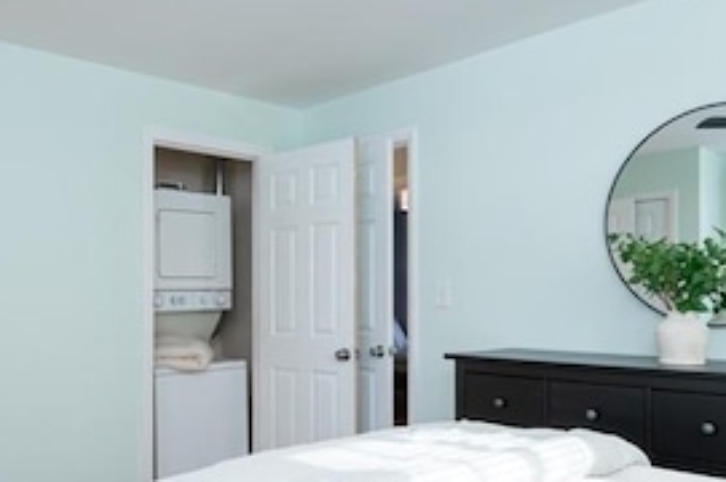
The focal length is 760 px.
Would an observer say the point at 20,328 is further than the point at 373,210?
No

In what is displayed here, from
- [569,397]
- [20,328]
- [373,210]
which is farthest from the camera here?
[373,210]

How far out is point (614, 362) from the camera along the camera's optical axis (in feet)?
8.62

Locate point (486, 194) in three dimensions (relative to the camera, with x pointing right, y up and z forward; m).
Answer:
(0.54, 0.19, 3.47)

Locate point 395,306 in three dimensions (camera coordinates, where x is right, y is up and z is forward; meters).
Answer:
(0.16, -0.36, 3.97)

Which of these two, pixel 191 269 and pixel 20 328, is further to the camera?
pixel 191 269

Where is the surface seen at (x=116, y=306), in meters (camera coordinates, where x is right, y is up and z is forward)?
(-1.19, -0.32, 3.54)

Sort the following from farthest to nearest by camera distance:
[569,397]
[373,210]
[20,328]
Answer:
1. [373,210]
2. [20,328]
3. [569,397]

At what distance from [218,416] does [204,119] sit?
5.33 feet

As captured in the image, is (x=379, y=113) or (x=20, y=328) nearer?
(x=20, y=328)

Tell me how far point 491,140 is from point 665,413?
150cm

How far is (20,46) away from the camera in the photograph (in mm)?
3318

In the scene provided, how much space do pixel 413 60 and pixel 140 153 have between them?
138cm

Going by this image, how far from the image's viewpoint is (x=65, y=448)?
10.8 feet

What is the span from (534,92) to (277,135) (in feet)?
5.18

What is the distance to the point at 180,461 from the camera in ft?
12.7

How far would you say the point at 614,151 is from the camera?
3.08m

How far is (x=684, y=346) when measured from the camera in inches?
102

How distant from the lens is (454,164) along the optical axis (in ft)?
11.8

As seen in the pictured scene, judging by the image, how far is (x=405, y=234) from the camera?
4006mm

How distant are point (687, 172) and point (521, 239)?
71cm

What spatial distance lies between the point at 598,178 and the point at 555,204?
0.67ft

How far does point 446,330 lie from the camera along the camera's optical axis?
3.56 metres
